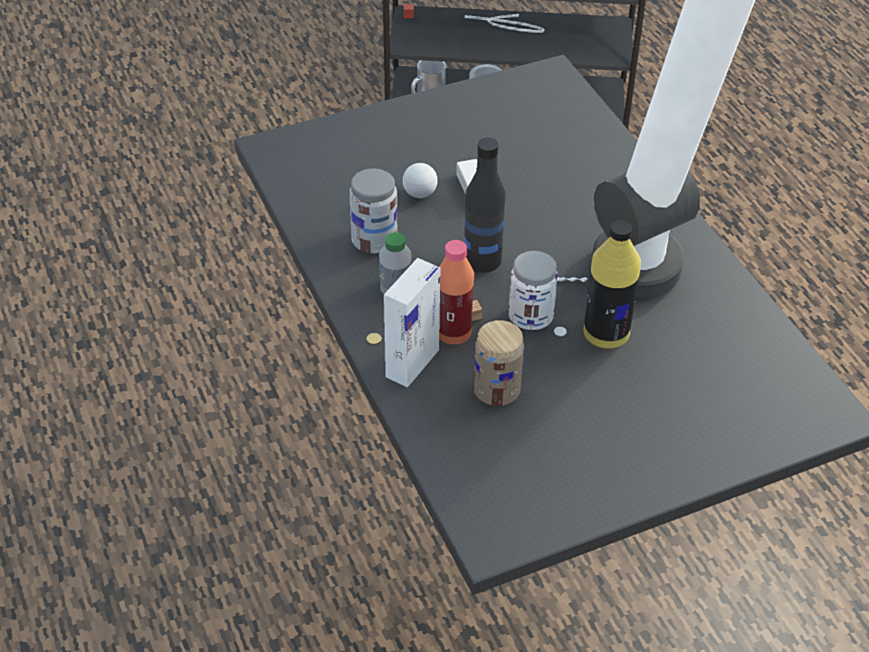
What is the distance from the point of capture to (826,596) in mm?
2786

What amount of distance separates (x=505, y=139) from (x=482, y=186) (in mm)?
365

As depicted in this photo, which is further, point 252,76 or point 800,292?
point 252,76

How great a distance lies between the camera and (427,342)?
2008mm

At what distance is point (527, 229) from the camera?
2245 millimetres

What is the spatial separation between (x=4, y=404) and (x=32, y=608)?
1.817 feet

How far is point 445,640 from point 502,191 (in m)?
1.027

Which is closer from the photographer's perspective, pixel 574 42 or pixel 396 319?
pixel 396 319

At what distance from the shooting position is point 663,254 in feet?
7.000

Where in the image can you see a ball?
[419,180]

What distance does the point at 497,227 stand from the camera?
6.941ft

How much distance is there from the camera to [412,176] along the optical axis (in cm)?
225.7

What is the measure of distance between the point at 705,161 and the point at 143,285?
150.7cm

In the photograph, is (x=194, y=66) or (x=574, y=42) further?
(x=194, y=66)

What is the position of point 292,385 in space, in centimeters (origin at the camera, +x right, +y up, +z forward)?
(-32.1, -13.4, 316.1)

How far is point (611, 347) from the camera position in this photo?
2065 millimetres

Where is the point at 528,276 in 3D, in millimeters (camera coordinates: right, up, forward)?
(135, 71, 2015)

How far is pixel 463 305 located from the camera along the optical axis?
2013 millimetres

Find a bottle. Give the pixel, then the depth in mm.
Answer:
[612, 289], 1978 mm
